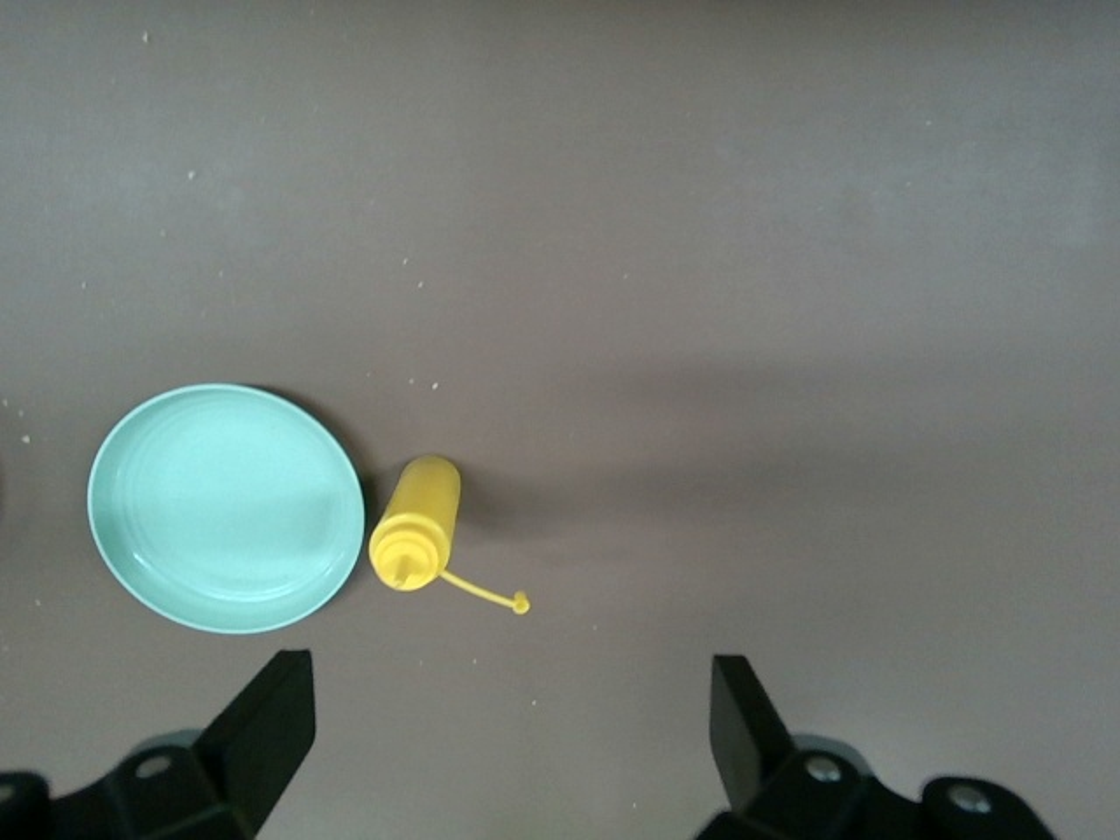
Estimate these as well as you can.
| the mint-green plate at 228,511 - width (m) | 0.20 |
